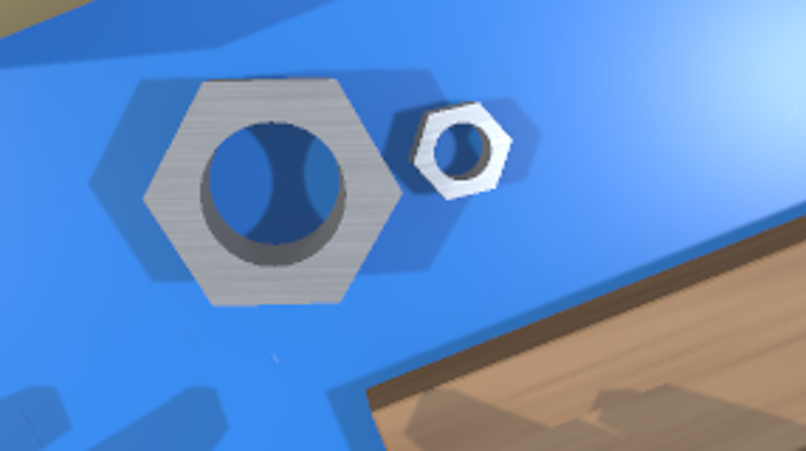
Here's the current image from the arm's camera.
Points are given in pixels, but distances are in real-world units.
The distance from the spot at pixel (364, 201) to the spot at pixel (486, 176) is 2.6 centimetres.
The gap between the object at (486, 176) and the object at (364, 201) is 0.5 centimetres.
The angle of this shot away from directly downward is 12°.
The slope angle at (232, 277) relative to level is 1°.
